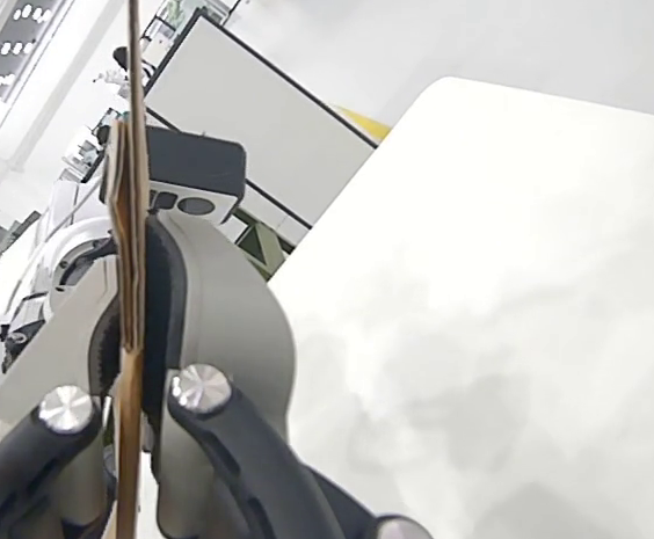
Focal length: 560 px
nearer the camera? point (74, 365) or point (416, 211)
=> point (74, 365)
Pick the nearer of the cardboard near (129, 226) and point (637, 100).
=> cardboard near (129, 226)
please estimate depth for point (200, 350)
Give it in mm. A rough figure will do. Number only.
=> 95
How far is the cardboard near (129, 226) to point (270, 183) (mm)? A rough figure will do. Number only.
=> 1483
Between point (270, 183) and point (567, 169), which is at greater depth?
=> point (270, 183)
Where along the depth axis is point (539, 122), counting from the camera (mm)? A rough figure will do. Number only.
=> 450
